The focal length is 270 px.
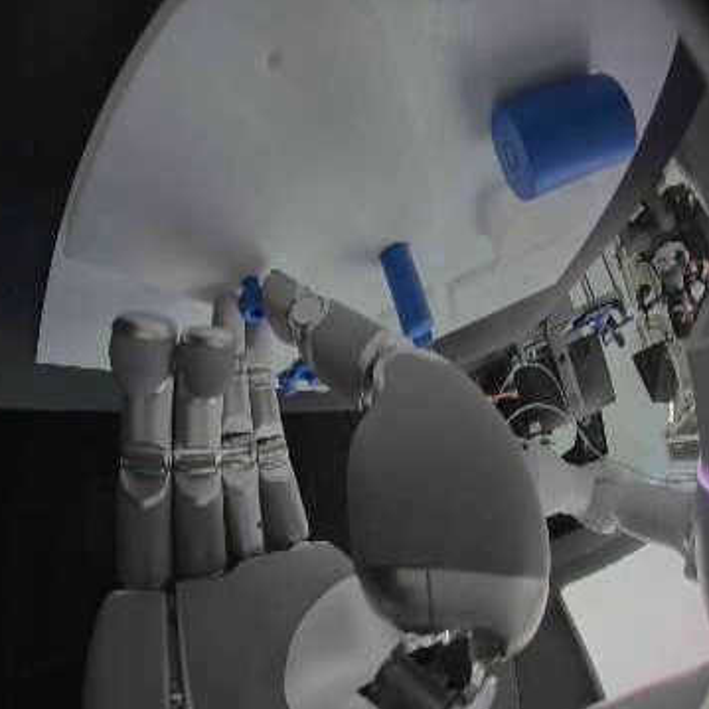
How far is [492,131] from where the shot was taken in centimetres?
9.4

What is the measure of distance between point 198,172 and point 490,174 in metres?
0.13

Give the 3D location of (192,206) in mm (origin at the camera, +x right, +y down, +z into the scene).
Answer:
(-54, -43, 75)

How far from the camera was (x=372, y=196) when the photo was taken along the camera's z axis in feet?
0.36

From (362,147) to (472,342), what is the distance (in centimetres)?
46.8

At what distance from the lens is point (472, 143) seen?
0.10 meters

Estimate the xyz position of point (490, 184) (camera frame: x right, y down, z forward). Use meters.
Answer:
(0.076, -0.074, 0.127)

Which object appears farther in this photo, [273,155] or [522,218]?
[522,218]

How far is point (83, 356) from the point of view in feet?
0.36

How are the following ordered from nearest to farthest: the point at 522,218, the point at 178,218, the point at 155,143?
the point at 155,143 < the point at 178,218 < the point at 522,218

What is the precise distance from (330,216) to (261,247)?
3.2 cm

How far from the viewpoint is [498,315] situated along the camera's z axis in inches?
14.74

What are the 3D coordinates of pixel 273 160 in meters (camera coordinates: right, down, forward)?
(-0.025, -0.053, 0.078)

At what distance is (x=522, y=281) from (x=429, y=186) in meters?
0.22

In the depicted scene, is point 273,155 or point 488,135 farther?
point 488,135

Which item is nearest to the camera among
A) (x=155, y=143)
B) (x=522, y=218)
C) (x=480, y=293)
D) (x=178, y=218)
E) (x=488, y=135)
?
(x=155, y=143)

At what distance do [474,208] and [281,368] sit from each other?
20.3cm

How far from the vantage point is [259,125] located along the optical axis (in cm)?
6.6

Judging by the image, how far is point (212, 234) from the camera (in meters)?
0.09

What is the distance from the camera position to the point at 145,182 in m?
0.06

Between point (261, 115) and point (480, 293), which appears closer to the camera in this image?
point (261, 115)

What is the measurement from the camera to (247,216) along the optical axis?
0.299 feet

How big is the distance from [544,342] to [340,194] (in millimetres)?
1431
